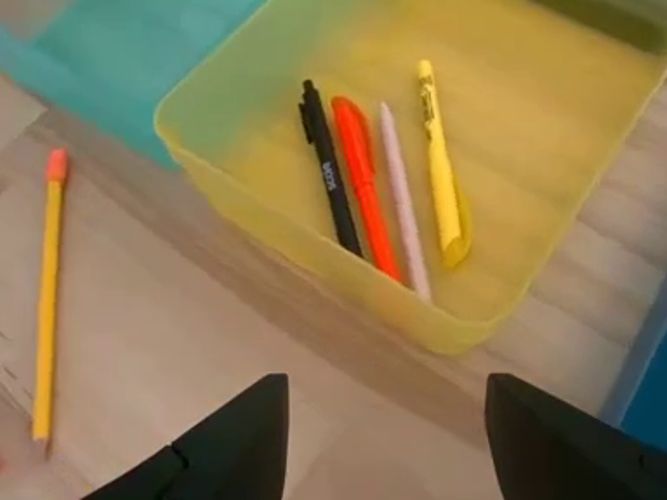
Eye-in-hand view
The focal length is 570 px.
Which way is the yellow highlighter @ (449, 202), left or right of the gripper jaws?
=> Right.
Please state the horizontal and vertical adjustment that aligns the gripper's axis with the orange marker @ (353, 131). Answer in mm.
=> Left: 7 millimetres, up: 31 millimetres.
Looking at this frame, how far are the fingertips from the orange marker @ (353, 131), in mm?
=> ~242 millimetres.
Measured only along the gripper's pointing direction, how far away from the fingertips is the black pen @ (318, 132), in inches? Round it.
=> ~10 inches.
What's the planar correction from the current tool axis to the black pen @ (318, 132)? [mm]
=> Left: 27 millimetres, up: 30 millimetres.
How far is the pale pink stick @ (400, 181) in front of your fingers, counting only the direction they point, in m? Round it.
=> ~0.22 metres.
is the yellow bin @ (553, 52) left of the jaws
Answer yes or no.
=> No.
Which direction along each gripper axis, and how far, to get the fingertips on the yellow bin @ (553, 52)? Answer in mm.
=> Right: 119 millimetres, up: 76 millimetres, forward: 289 millimetres.
